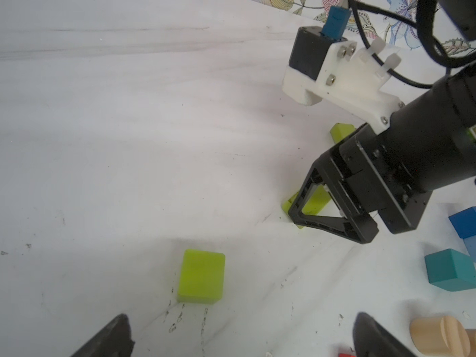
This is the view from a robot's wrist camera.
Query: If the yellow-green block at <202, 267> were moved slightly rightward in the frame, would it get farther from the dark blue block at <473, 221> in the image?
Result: no
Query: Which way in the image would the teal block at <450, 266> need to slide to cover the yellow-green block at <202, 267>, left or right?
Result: left
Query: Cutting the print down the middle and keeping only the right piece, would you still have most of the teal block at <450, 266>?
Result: yes
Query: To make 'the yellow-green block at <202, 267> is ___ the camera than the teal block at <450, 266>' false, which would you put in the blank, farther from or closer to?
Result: farther from
